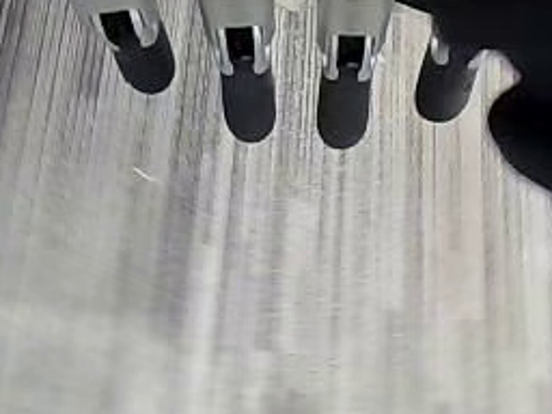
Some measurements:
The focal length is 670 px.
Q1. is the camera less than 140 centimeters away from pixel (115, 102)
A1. yes

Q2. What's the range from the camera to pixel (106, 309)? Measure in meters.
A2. ~0.61 meters

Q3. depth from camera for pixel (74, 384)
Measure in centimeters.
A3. ~58 centimeters

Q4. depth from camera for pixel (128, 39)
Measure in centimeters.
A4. ~16 centimeters

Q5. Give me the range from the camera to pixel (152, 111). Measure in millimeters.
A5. ~691 millimeters

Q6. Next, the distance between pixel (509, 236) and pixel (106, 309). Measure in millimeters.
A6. ~499 millimeters

